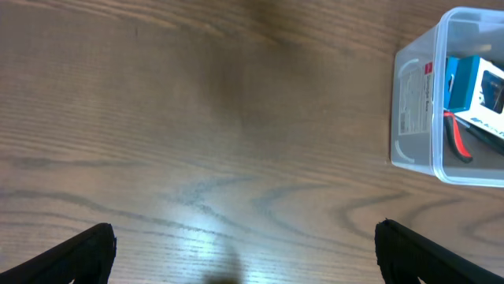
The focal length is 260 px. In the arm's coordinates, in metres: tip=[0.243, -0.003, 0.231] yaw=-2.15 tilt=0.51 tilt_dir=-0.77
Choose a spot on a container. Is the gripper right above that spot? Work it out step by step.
Container: at (466, 35)
Going straight down, the gripper lands at: (232, 176)
Error right in the image ≈ 0.282 m
Error up in the image ≈ 0.176 m
Image right, in the arm's axes = (cos(yaw), sin(yaw)) = (cos(-2.15), sin(-2.15)) = (-0.547, -0.837)
Image up, in the arm's axes = (-sin(yaw), cos(yaw)) = (0.837, -0.547)
Move = error right × image right + error up × image up = 0.282 × (-0.547, -0.837) + 0.176 × (0.837, -0.547) = (-0.007, -0.332) m
Target = tip + move = (0.243, -0.003) + (-0.007, -0.332) = (0.236, -0.335) m
Distance to move = √((-0.007)² + (-0.332)²) = 0.332 m
Lined up (within 0.02 m)? 0.332 ≥ 0.02, so no
